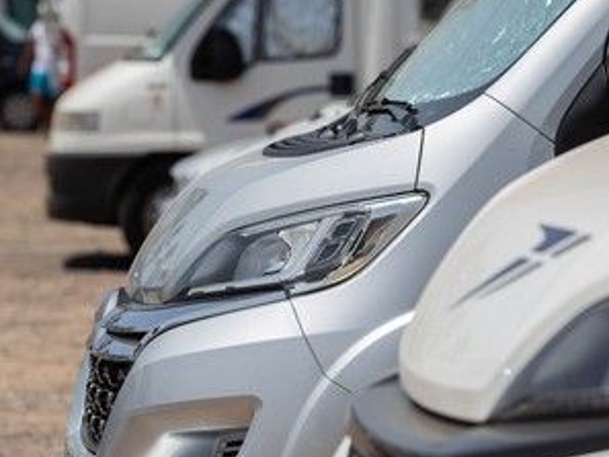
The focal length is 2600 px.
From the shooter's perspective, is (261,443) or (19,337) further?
(19,337)

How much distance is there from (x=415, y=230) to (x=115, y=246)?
540 inches

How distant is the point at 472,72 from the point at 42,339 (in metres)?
8.04

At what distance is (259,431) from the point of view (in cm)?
548

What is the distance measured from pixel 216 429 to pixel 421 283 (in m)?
0.54

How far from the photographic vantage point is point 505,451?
362cm

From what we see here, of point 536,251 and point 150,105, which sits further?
point 150,105

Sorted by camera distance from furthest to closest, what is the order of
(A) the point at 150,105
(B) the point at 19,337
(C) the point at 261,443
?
(A) the point at 150,105 > (B) the point at 19,337 > (C) the point at 261,443

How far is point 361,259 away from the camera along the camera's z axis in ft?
18.2

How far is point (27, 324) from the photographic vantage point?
47.0ft

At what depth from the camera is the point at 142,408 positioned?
18.5 ft

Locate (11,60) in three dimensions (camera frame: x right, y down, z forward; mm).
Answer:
(-4155, -2383, 36898)

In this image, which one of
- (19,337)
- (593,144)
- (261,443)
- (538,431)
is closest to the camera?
(538,431)

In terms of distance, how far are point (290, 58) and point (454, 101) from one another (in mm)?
11202

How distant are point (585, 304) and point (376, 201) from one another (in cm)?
203

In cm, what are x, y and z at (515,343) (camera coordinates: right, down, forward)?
(30, 16, 368)

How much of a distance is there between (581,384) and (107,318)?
9.07 ft

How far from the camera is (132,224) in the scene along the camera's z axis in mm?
16984

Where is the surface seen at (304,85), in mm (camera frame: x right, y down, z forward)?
(0, -926, 16796)

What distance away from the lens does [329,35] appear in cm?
1688

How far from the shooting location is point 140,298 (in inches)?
240

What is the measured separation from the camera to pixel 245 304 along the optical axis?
18.5 ft

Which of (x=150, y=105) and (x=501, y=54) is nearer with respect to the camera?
(x=501, y=54)
